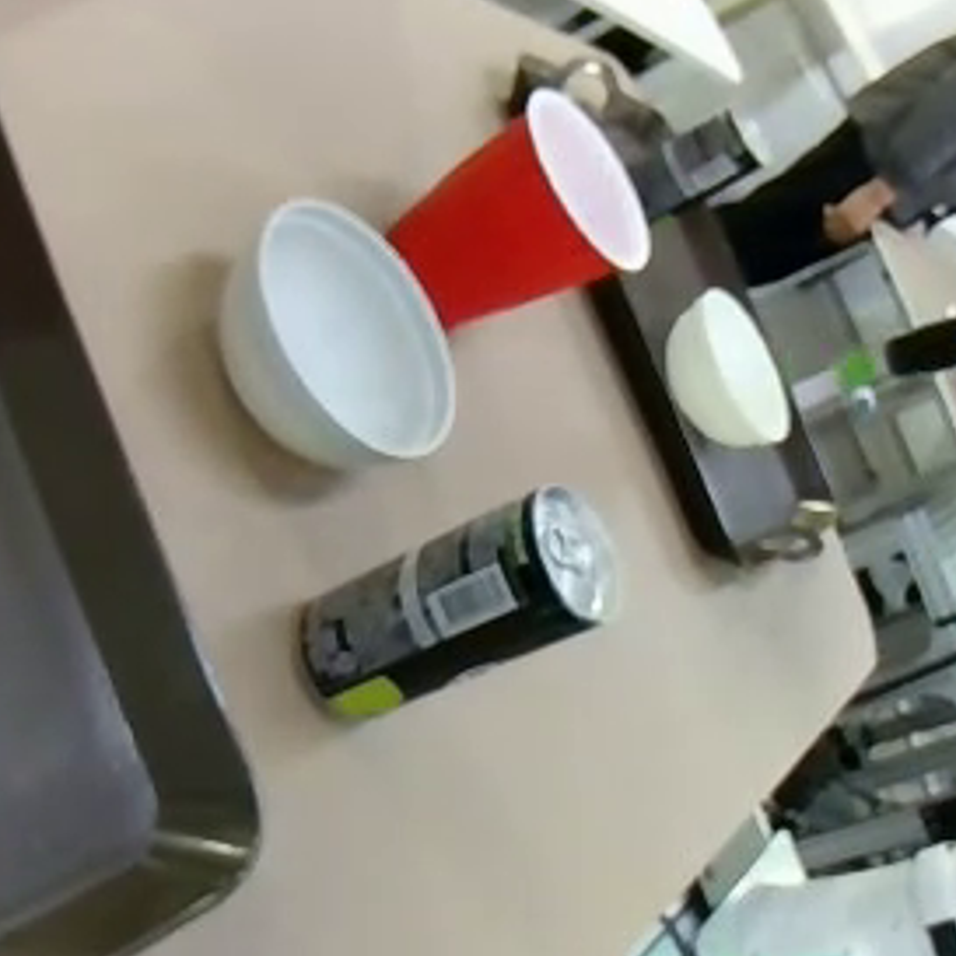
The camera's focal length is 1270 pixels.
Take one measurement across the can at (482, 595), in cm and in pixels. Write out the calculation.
Actual size ~ 12.2 cm
Edges: (310, 674), (606, 540)
Size in the image = sqrt((606 - 310)**2 + (674 - 540)**2) = 325 px
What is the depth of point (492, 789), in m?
0.570
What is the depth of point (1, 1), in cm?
45.4
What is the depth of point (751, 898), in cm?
99.3
